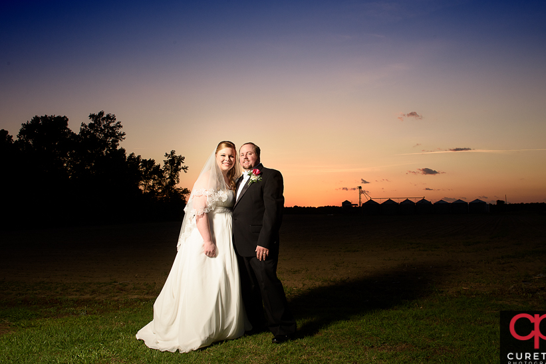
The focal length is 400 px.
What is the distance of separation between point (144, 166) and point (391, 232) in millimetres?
34320

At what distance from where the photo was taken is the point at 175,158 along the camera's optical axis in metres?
54.5

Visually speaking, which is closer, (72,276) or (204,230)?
(204,230)

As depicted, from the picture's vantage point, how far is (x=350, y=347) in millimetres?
4520

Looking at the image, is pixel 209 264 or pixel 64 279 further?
pixel 64 279

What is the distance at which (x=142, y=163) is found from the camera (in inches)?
1926

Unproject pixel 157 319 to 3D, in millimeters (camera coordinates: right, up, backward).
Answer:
(-1334, -1602, -4647)

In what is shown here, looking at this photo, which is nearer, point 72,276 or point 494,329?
point 494,329

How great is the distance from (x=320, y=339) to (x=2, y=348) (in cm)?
363

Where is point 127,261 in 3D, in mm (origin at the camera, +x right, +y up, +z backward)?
(-4844, -2649, -13350)

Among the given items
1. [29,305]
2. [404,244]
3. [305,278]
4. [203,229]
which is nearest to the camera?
[203,229]

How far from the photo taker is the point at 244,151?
4667 mm

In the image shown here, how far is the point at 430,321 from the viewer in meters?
5.54

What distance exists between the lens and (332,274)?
33.2 feet

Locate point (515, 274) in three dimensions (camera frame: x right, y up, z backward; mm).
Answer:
(5824, -2230, -9458)

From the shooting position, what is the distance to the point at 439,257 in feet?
42.5

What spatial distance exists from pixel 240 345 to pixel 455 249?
1284cm

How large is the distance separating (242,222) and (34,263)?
11418 mm

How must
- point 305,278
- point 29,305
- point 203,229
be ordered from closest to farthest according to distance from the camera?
1. point 203,229
2. point 29,305
3. point 305,278

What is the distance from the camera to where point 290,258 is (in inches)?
524

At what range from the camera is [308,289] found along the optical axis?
8.22 m

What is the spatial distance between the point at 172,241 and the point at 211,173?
17.4 metres

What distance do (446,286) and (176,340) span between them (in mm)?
6143
